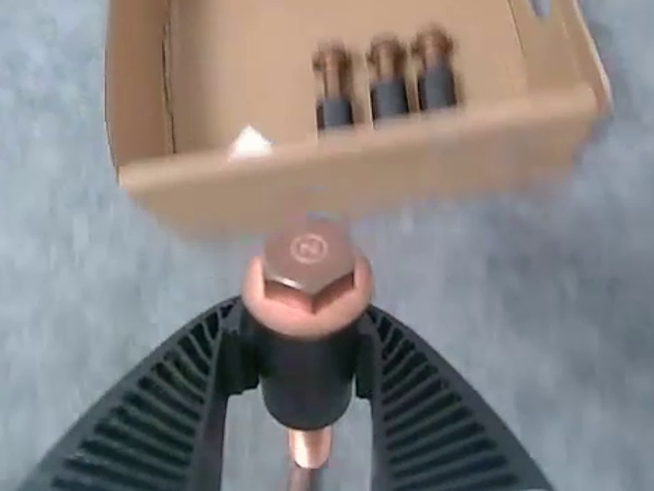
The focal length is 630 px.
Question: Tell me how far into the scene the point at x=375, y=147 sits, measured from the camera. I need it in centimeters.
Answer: 23.9

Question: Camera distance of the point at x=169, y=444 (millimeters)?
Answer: 92

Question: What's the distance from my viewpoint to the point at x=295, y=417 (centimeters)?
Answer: 13.0

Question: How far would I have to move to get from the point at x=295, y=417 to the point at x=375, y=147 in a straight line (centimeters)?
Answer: 13.3

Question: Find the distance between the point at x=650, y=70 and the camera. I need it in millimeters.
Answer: 304

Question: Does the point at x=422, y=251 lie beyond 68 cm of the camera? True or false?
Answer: false

